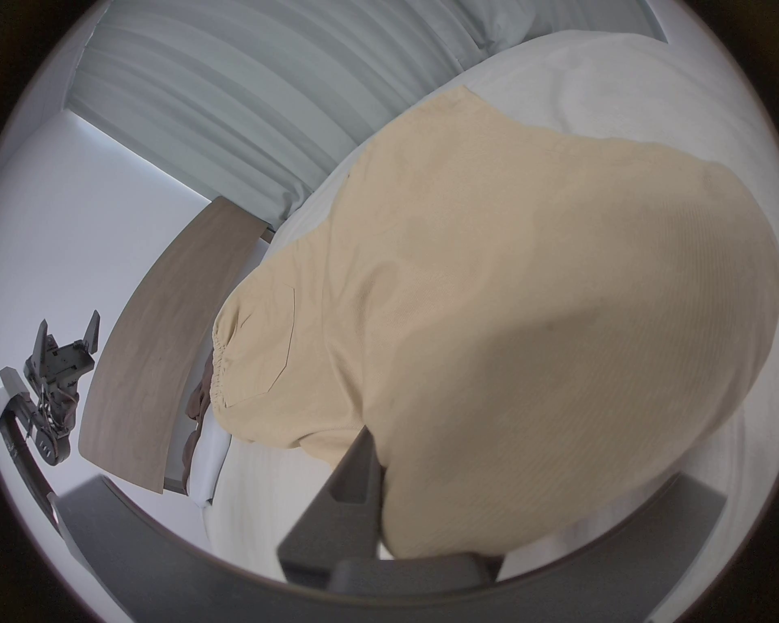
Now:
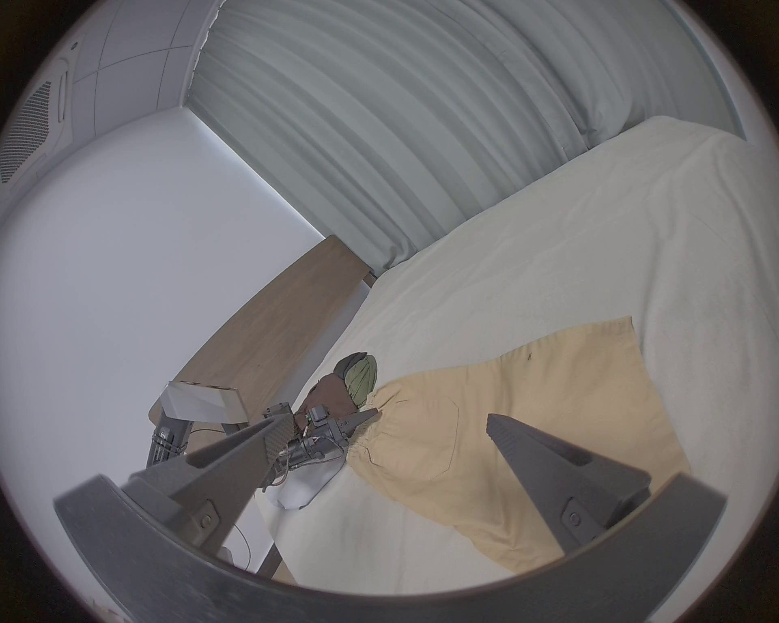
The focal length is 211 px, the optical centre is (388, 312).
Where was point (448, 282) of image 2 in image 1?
[329, 199]
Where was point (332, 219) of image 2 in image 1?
[215, 177]
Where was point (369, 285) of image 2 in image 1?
[268, 241]
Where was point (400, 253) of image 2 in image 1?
[295, 199]
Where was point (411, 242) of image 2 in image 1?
[305, 184]
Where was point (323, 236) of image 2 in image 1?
[210, 201]
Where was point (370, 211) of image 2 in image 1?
[254, 159]
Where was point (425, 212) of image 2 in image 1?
[313, 147]
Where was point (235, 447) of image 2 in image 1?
on the gripper
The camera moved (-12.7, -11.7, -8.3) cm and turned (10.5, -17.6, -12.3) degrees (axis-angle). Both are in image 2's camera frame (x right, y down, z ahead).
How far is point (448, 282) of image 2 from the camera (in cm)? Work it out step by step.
Same point in image 1: (329, 199)
Lens distortion: too large to triangulate
Depth ~ 67.6 cm
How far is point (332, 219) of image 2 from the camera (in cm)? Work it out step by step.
Same point in image 1: (215, 177)
Lens distortion: too large to triangulate
Depth ~ 132.9 cm
